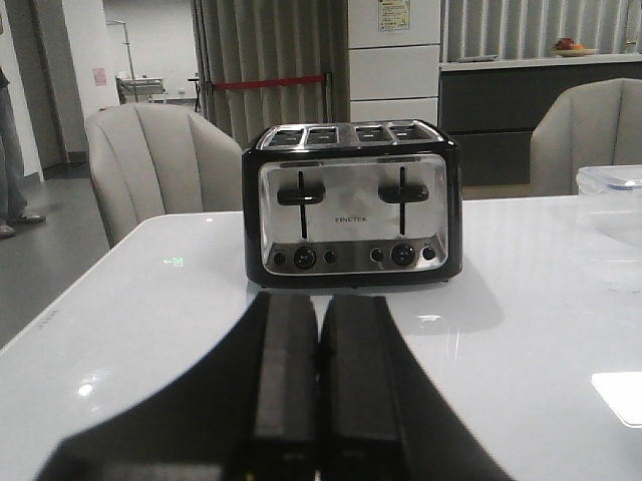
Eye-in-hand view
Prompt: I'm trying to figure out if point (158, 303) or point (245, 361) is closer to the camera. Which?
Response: point (245, 361)

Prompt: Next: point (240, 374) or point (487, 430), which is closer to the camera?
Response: point (240, 374)

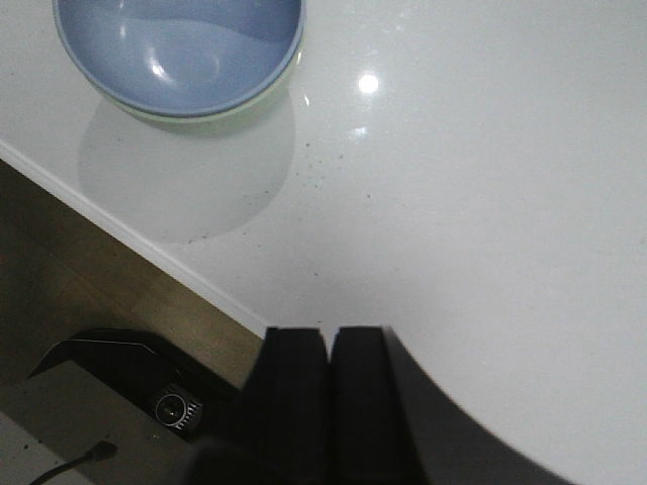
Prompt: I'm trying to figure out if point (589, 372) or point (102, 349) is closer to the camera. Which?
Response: point (589, 372)

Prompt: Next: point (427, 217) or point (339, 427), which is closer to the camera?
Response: point (339, 427)

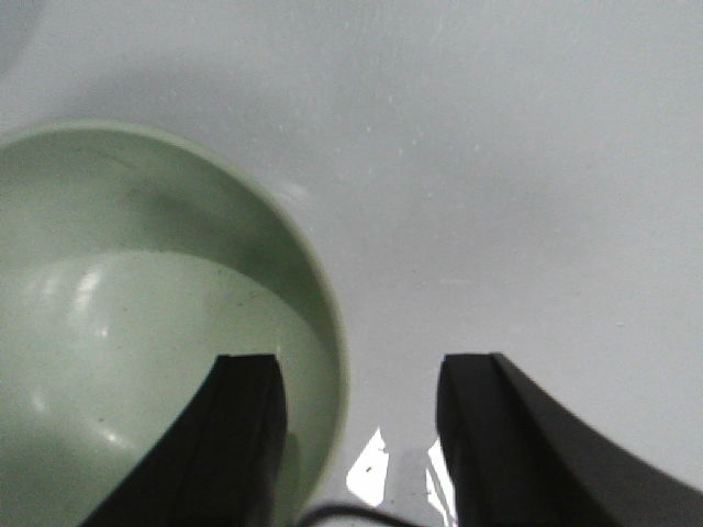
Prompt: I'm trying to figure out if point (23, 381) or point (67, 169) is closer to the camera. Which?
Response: point (67, 169)

